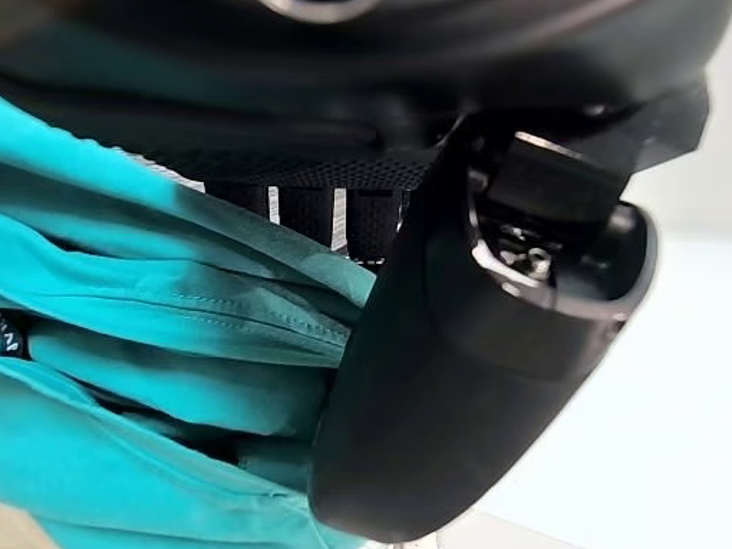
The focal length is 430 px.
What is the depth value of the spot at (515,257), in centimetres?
6.7 cm.
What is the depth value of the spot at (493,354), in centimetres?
6.9 cm.
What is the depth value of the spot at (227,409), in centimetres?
10.6 cm.
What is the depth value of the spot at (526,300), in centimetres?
6.3 cm.
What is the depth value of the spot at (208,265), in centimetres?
10.4 cm.
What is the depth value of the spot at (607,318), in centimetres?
6.4 cm.
